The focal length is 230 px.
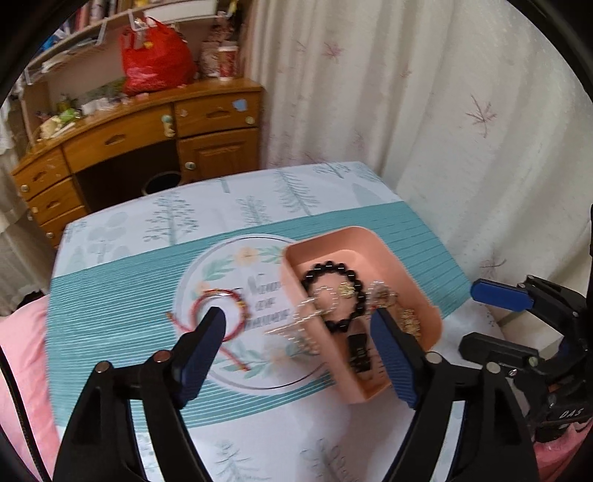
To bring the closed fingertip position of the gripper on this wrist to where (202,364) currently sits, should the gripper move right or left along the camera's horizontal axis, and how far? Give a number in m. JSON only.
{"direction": "left", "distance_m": 0.037}

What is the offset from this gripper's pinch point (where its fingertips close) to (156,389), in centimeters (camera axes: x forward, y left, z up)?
(-7.8, 4.4, -0.9)

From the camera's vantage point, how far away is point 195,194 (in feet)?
1.164

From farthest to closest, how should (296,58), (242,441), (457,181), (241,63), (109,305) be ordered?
1. (241,63)
2. (296,58)
3. (457,181)
4. (109,305)
5. (242,441)

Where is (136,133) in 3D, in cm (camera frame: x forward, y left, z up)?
(60.3, 58.1, 43.4)

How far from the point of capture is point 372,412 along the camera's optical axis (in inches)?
7.24

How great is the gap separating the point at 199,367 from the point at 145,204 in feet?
1.178

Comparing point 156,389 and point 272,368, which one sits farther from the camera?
point 272,368

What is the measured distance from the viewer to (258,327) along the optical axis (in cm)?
23.4

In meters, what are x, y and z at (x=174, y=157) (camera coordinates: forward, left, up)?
(0.773, 0.486, 0.380)

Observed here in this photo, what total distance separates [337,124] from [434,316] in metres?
0.545

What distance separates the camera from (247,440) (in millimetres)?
157

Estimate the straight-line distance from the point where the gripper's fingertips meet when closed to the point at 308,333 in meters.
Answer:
0.117

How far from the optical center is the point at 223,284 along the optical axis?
0.854 ft

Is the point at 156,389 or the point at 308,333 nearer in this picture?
the point at 156,389

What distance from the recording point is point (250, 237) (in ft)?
1.019

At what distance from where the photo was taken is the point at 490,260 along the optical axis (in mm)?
285

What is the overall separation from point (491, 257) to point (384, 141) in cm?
34.0

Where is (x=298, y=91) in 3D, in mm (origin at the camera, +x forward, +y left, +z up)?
(539, -9, 461)

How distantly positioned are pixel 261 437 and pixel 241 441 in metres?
0.020

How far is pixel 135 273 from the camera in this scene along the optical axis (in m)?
0.248

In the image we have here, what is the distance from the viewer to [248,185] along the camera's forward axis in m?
0.383

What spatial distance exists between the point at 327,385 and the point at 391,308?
0.122m

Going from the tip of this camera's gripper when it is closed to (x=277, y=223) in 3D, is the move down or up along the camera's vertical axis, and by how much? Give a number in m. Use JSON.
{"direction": "up", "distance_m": 0.076}

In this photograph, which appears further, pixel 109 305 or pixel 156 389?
pixel 109 305

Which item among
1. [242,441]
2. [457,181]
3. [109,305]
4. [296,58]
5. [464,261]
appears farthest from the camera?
[296,58]

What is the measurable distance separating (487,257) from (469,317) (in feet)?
0.380
